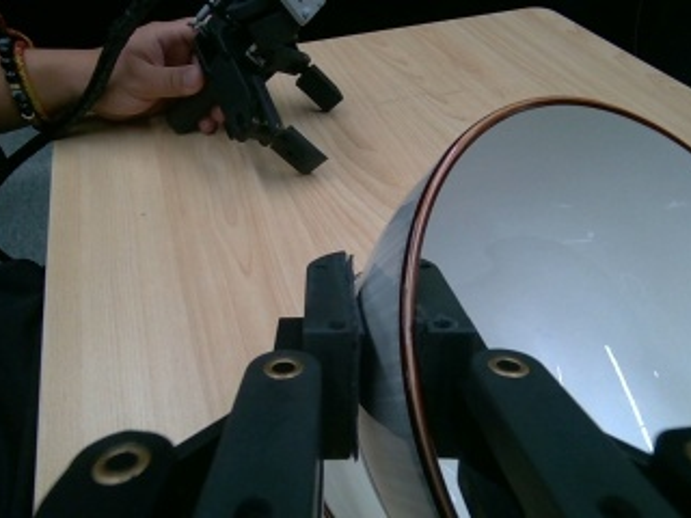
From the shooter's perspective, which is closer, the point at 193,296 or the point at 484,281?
the point at 484,281

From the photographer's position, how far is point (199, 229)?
0.330 metres

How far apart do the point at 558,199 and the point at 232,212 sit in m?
0.241

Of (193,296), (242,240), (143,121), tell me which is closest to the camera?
(193,296)

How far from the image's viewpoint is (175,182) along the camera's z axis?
14.38 inches

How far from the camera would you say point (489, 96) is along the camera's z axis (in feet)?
1.527

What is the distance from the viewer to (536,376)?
66 millimetres

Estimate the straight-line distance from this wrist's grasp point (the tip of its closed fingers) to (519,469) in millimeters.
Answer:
63

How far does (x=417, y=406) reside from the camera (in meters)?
0.071

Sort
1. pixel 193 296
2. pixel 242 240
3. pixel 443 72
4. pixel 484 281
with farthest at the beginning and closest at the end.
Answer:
1. pixel 443 72
2. pixel 242 240
3. pixel 193 296
4. pixel 484 281

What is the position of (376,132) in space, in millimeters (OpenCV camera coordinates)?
(27, -112, 418)

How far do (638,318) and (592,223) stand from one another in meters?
0.037

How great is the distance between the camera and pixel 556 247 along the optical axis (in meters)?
0.166

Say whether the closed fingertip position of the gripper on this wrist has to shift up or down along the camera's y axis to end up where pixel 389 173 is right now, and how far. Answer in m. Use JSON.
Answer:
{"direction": "up", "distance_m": 0.075}

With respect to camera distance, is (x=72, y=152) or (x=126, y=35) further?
(x=72, y=152)

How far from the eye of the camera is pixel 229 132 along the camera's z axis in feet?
1.154

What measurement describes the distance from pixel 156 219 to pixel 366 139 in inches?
7.39

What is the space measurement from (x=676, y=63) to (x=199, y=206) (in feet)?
5.521

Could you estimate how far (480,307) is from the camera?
166 mm

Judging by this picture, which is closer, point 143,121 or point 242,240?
point 242,240

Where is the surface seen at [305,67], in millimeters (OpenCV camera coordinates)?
(-36, -169, 414)

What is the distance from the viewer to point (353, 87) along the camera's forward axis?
472 mm

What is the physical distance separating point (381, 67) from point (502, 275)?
394 millimetres

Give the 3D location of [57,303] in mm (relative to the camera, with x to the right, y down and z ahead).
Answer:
(-179, 28, 284)

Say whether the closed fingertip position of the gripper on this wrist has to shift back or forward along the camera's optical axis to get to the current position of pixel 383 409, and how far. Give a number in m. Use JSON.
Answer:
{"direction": "back", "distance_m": 0.034}

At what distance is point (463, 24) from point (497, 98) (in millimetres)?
177

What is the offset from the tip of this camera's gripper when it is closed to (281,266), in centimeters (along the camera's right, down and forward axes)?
(-4.8, -0.1, 19.7)
